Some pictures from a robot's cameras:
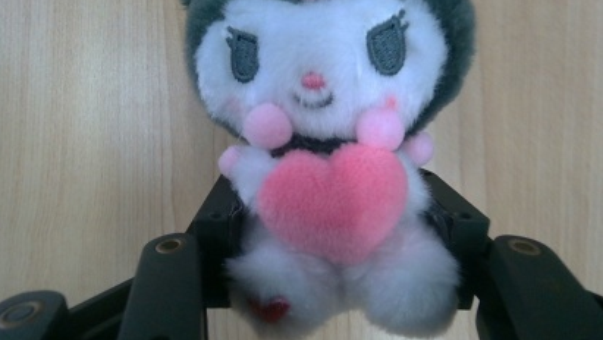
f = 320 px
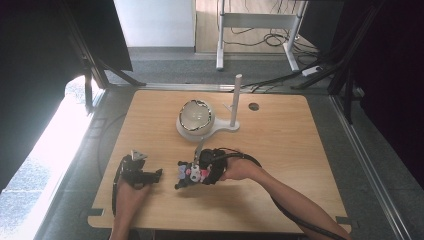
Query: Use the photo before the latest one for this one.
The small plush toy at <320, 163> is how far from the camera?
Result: 6.9 centimeters
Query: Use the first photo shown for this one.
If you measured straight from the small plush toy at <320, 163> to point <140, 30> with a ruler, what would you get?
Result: 12.8 centimeters
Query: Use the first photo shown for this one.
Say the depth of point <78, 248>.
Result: 14.3 centimeters
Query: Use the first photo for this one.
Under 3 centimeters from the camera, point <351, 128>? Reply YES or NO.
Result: NO
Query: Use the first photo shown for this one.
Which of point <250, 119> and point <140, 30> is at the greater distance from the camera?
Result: Point <140, 30>
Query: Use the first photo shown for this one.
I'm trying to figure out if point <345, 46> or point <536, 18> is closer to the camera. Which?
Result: Point <345, 46>
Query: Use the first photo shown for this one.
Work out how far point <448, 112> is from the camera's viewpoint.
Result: 14.5 centimeters
